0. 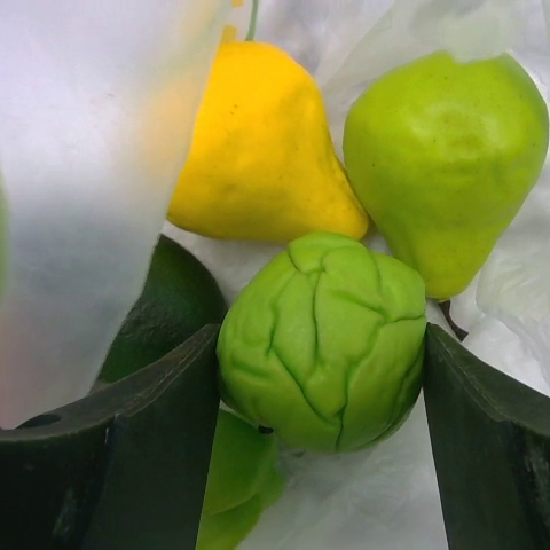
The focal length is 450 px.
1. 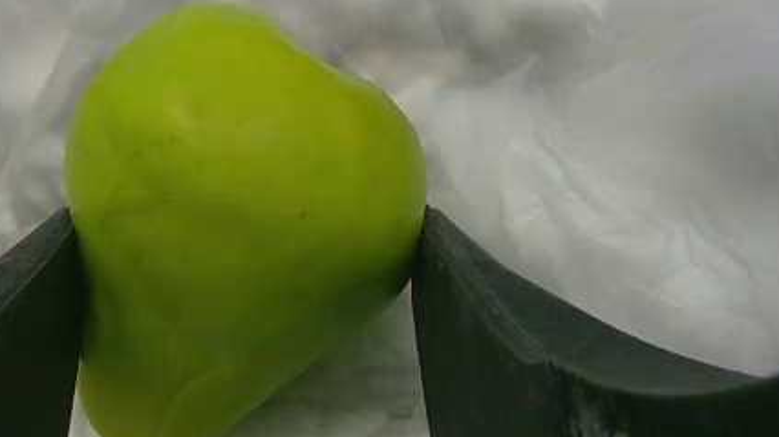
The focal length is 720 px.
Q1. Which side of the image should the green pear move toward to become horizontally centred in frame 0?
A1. Left

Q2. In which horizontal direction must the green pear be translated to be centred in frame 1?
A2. Right

